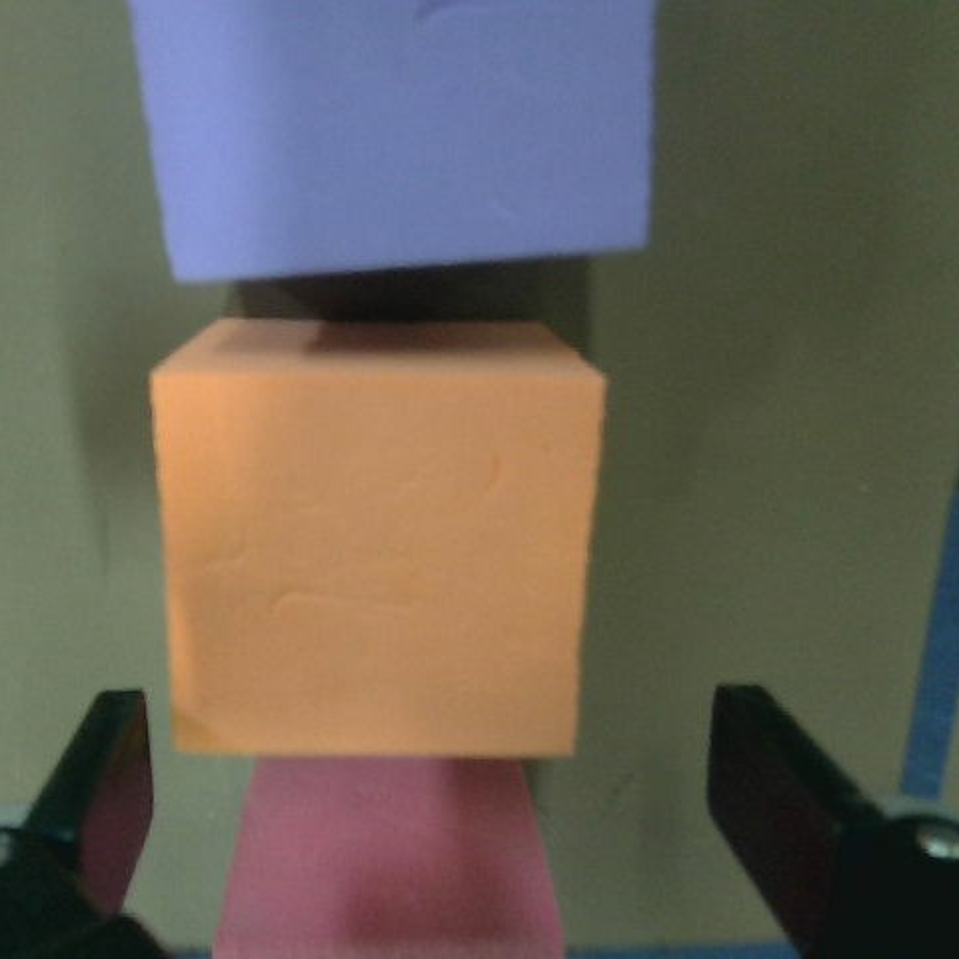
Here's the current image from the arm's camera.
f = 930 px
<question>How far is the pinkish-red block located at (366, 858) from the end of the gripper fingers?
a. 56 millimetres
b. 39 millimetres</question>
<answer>b. 39 millimetres</answer>
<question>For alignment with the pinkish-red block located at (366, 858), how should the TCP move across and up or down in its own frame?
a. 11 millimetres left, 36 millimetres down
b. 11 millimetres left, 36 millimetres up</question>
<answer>a. 11 millimetres left, 36 millimetres down</answer>
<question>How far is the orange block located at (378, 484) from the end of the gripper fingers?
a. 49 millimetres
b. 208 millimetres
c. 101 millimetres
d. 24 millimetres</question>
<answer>a. 49 millimetres</answer>
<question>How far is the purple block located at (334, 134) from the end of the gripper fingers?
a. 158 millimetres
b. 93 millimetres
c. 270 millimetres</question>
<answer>b. 93 millimetres</answer>
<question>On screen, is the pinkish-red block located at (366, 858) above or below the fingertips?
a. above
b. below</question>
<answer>b. below</answer>
